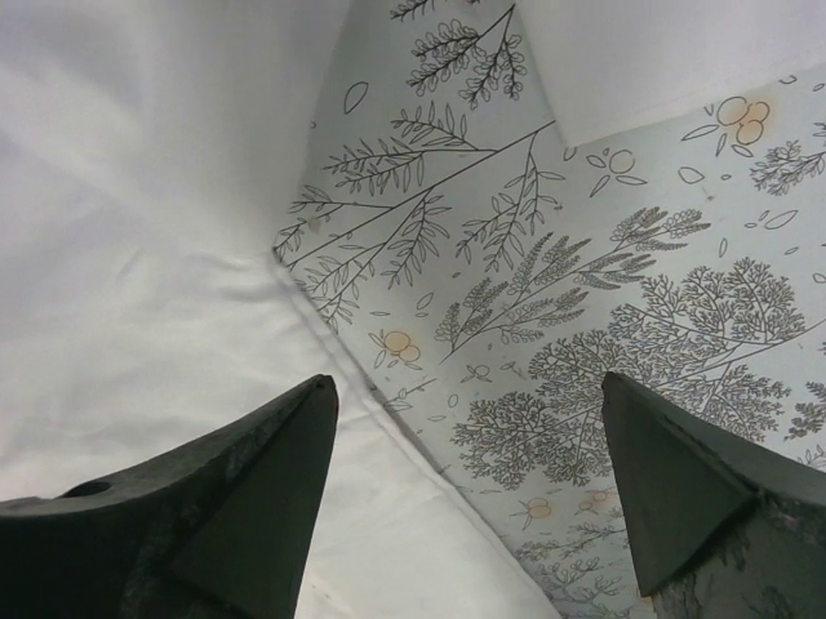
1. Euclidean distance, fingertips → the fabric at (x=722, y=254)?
11.3 centimetres.
